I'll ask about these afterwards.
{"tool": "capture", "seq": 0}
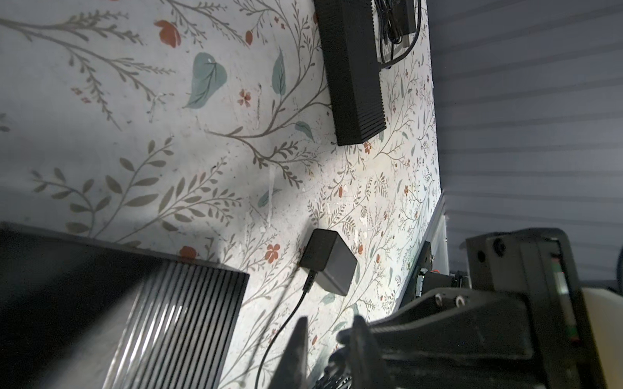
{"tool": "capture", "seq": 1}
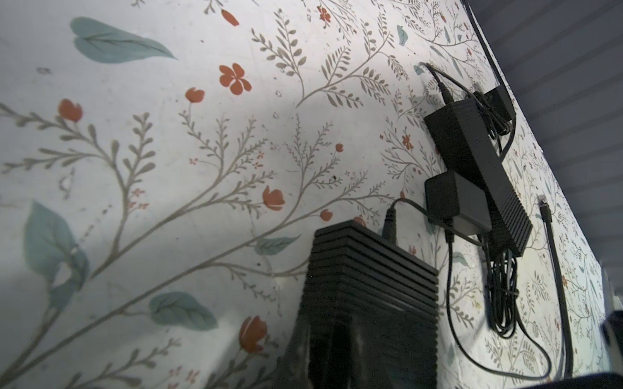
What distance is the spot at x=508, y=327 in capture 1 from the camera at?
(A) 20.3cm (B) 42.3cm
A
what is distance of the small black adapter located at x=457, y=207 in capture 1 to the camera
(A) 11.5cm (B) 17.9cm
B
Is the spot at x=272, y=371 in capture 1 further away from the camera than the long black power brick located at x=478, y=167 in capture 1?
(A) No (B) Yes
A
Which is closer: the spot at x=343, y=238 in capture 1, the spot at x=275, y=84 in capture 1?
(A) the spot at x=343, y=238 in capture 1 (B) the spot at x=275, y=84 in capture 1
A
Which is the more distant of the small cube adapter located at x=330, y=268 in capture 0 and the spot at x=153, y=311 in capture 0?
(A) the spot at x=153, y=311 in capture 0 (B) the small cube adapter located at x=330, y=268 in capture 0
B
